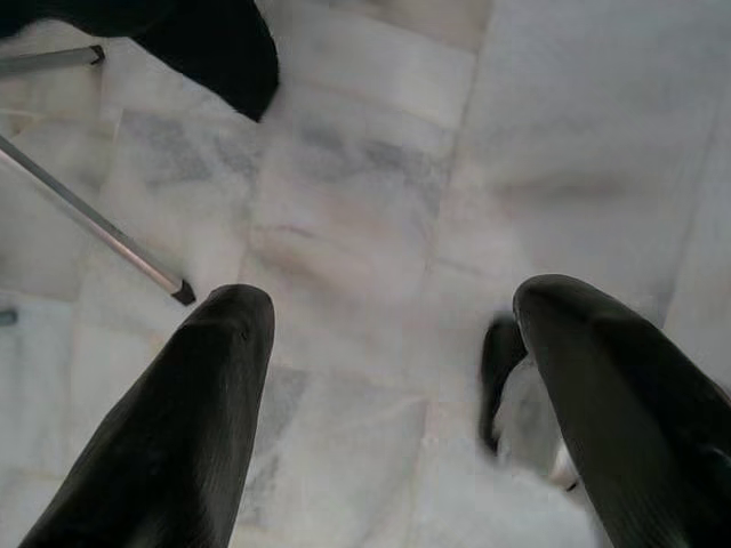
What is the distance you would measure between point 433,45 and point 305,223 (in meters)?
0.321

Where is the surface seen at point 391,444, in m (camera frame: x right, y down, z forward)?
(0.031, 0.244, 0.657)

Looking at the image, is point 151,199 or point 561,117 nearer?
point 561,117

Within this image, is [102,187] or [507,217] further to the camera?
[102,187]

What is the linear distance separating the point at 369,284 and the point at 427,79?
12.24 inches

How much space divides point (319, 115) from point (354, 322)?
1.027 feet

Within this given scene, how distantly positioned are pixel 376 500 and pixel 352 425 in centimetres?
11.1

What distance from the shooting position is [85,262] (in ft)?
2.467

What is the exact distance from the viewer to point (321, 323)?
0.679 meters

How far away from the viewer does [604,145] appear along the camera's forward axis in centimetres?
62.9

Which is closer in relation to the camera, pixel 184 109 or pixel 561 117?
pixel 561 117

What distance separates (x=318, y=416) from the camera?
0.676 m

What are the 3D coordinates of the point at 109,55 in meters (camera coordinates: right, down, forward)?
(-0.440, -0.369, 0.774)

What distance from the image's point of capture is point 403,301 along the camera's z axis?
66.1 cm

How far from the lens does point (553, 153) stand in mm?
637

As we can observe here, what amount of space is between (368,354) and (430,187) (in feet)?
0.836

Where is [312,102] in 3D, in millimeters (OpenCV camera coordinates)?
(-86, -259, 695)

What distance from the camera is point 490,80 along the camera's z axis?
656mm

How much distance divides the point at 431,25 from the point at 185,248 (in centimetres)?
50.0

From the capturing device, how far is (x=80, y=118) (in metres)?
0.775

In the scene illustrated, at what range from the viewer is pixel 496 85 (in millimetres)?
655
